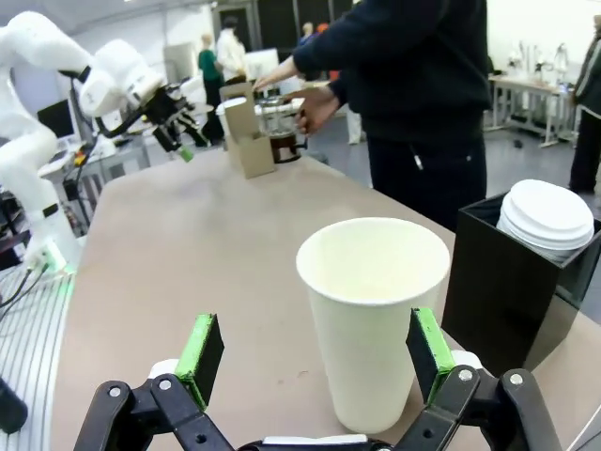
Report the depth value at the cup seen at x=377, y=318.
=> Approx. 0.166 m
Report the depth value at the spot at pixel x=286, y=131.
=> Approx. 0.877 m
Report the depth value at the spot at pixel x=579, y=152.
=> Approx. 2.456 m
Report the depth value at the spot at pixel x=586, y=145.
=> Approx. 2.348 m
Report the depth value at the spot at pixel x=460, y=47.
=> Approx. 0.520 m
Report the depth value at the spot at pixel x=130, y=232.
=> Approx. 0.653 m
camera to the spot at pixel x=241, y=255 distance pls
=> Approx. 0.524 m
Looking at this photo, what's the depth of the spot at pixel x=448, y=35?
=> Approx. 0.509 m
